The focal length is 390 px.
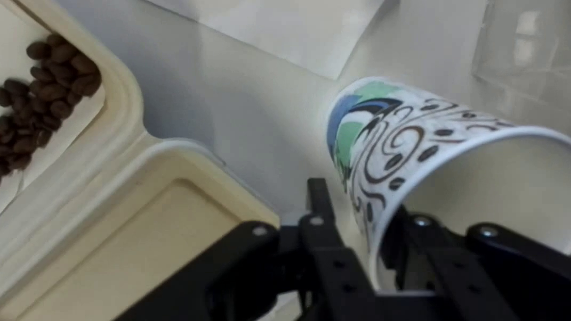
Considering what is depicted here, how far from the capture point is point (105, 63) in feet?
0.538

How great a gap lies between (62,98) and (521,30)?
0.256 m

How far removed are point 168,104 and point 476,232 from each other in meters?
0.162

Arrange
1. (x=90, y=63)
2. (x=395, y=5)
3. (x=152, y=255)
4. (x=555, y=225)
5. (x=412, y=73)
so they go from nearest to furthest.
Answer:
(x=555, y=225), (x=90, y=63), (x=395, y=5), (x=412, y=73), (x=152, y=255)

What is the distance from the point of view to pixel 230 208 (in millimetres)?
246

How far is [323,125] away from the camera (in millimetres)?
239

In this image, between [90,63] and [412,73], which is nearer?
[90,63]

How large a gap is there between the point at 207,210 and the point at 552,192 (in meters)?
0.180

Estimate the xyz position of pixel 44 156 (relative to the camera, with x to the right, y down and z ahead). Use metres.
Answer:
(-0.125, -0.002, 0.200)

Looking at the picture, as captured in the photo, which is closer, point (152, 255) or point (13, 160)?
point (13, 160)

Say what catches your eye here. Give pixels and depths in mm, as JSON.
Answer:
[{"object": "cup", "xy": [406, 139], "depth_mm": 148}]

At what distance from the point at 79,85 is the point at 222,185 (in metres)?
0.085

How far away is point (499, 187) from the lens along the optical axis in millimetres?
179

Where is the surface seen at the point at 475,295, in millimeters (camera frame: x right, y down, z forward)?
(42, 30, 86)

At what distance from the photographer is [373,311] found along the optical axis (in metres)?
0.079

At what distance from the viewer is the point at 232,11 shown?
196mm

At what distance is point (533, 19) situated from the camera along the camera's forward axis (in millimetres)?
232

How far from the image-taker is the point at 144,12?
190 millimetres
